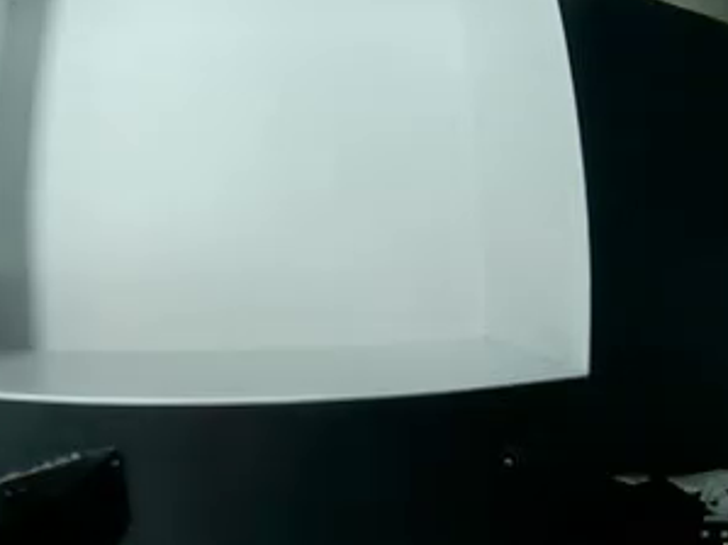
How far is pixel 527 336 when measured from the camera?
0.928ft

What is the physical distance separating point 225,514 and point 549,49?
0.360 metres

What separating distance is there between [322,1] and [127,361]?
28.5cm

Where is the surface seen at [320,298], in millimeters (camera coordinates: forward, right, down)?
(342, -29, 17)

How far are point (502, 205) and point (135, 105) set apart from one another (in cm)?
26.0

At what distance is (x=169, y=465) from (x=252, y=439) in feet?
0.214

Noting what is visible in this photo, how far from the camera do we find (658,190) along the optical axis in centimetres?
37.6

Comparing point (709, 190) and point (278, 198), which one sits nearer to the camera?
point (278, 198)

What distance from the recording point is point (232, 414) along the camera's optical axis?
335mm

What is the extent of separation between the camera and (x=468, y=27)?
1.119ft

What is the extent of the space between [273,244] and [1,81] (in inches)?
10.31

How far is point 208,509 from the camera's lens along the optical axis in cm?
33.2

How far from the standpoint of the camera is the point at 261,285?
33.7 cm

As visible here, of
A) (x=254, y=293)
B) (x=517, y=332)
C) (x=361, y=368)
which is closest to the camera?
(x=361, y=368)

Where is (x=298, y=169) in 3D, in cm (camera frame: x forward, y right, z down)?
(34.0, -4.3, -7.0)

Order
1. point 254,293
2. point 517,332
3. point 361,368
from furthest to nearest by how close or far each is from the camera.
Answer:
point 254,293 > point 517,332 > point 361,368

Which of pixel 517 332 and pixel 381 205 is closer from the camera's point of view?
pixel 517 332

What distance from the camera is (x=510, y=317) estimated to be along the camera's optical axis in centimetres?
30.7

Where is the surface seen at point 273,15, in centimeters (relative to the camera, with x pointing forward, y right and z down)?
(33.7, -6.1, -18.7)

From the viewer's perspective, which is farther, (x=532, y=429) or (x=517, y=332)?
(x=532, y=429)

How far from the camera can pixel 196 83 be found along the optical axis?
1.087 ft

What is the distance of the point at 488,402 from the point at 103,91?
1.179 feet

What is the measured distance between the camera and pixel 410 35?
34.9 cm
